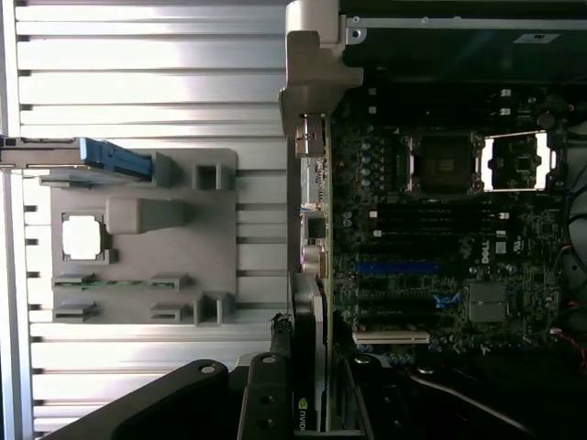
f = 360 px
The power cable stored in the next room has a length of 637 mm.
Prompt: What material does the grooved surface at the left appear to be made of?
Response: Metal, possibly aluminium.

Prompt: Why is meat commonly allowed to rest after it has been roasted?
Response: Resting helps the meat to retain its juices when it is carved.

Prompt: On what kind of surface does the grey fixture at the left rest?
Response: It rests on a silvery, grooved metal surface.

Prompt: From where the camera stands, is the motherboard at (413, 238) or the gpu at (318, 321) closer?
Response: The gpu

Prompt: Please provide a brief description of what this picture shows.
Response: A black robotic gripper is positioned over a computer card beside an open computer with an exposed circuit board, while a grey fixture holding components stands to the left.

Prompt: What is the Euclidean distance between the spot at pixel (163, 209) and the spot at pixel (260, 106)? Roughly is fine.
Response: About 17 centimetres

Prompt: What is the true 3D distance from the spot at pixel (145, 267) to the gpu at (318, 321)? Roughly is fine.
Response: About 35 centimetres

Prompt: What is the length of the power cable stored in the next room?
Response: 637 mm.

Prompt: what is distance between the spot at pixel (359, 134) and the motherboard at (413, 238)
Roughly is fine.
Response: About 13 centimetres

